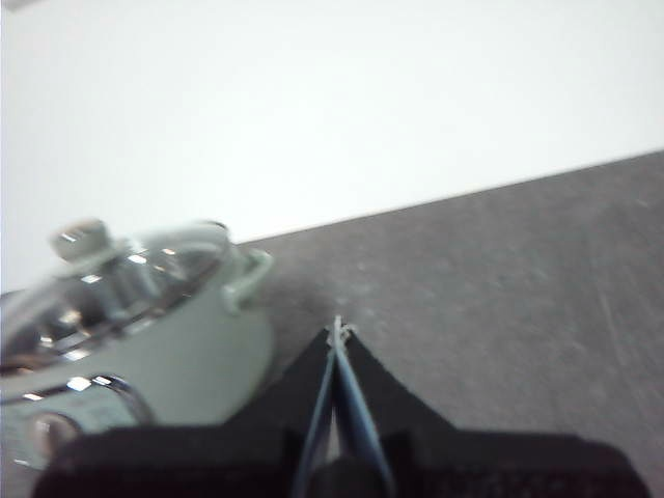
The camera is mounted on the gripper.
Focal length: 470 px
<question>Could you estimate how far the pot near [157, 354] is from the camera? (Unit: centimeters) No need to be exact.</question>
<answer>Maybe 35 cm.</answer>
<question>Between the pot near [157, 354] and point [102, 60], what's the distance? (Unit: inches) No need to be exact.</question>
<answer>I get 24 in.</answer>
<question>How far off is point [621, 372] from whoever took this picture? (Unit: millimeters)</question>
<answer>About 354 mm.</answer>
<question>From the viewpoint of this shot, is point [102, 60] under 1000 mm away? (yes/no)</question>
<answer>yes</answer>
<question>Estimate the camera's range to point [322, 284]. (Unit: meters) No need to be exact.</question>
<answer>Somewhere near 0.62 m.</answer>
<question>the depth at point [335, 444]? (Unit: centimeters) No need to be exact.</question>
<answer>Roughly 37 cm from the viewpoint.</answer>
